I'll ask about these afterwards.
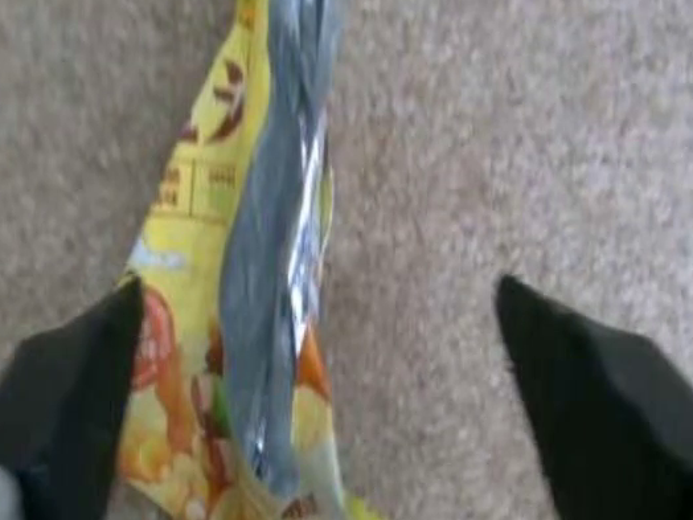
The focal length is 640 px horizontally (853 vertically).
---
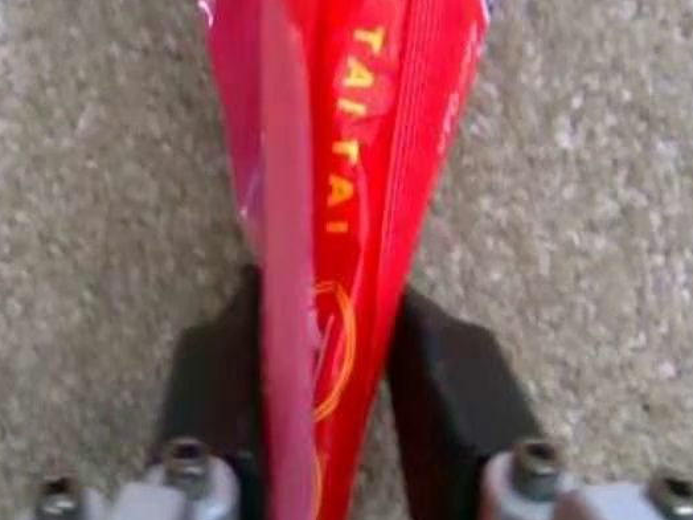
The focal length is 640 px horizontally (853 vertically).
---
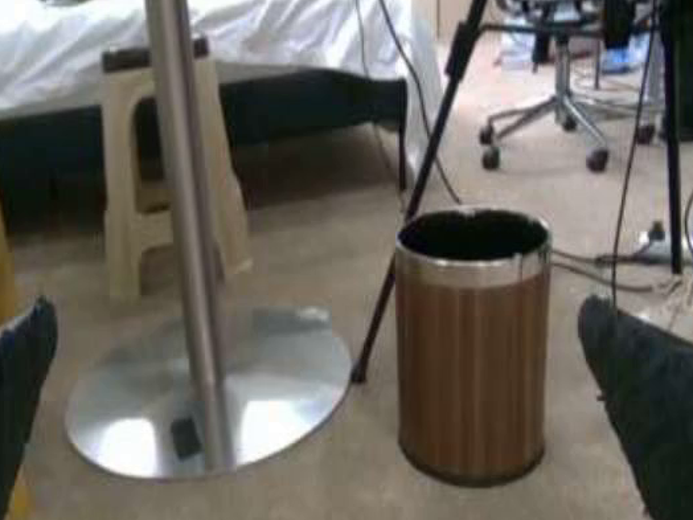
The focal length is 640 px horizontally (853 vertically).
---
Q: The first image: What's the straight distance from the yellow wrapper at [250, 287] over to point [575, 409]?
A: ~5.8 centimeters
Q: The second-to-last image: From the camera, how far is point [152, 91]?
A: ~12.8 centimeters
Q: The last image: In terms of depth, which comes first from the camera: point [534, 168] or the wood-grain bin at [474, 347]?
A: the wood-grain bin at [474, 347]
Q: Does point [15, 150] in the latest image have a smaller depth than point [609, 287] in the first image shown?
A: no
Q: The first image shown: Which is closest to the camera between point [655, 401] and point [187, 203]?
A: point [655, 401]
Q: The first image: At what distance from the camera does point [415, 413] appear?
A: ~15.9 centimeters
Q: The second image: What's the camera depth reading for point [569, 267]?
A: ~12.9 centimeters
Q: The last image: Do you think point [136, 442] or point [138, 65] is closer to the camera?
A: point [136, 442]
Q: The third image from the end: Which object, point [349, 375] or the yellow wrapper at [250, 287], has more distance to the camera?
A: point [349, 375]
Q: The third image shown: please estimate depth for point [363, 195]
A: ~220.7 centimeters
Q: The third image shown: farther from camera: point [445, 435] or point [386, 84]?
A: point [386, 84]
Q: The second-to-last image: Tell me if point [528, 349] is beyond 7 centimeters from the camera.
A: yes
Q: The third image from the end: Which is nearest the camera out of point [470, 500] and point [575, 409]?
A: point [575, 409]
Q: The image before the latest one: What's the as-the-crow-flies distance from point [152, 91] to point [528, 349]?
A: ~8.3 centimeters
